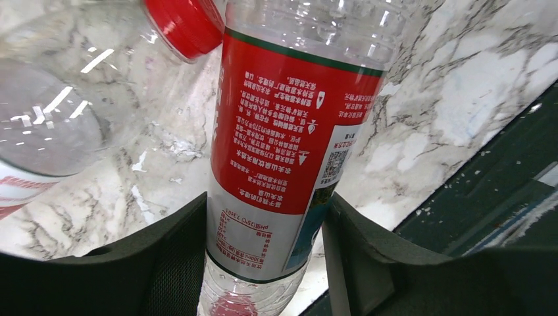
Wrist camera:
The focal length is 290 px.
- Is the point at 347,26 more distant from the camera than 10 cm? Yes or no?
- no
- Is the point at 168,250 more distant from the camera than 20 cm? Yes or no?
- no
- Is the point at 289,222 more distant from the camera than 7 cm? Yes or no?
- yes
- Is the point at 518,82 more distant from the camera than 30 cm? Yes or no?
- no
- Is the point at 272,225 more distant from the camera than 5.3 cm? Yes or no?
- yes
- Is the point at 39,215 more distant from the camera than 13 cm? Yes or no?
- yes
